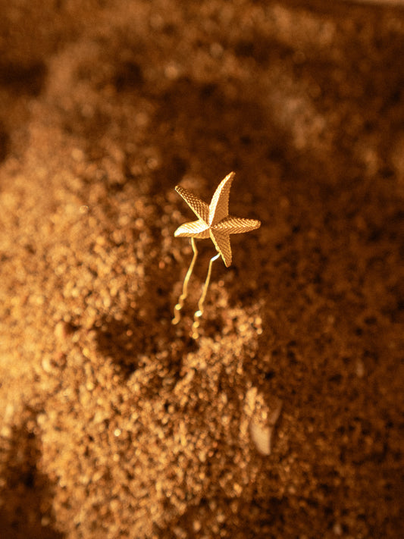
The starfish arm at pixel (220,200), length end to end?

2.0 cm end to end.

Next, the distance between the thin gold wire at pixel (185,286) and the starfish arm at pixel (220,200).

Looks like 4.8 cm.

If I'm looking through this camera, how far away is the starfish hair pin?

Its depth is about 22.1 cm.

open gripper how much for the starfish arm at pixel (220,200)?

My estimate is 0.6 cm.

